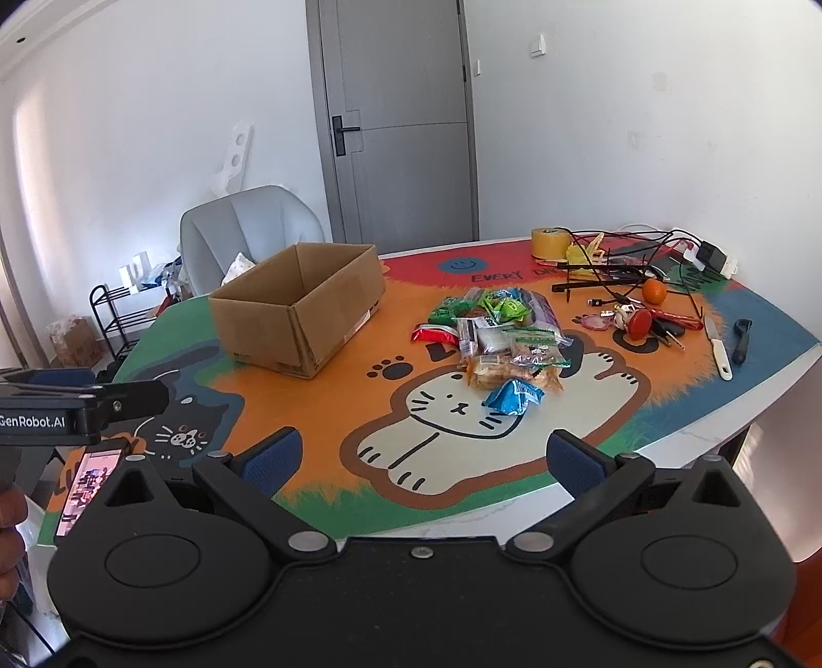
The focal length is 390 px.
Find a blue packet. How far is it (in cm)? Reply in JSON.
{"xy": [515, 395], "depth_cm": 35.8}
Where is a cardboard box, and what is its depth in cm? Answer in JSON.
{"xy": [283, 316], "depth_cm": 39.8}
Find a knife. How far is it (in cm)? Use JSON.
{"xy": [720, 353], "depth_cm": 40.3}
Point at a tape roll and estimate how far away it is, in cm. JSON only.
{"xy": [549, 244], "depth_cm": 71.1}
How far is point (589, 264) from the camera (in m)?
0.62
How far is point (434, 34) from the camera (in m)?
1.67
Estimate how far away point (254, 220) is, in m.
1.10
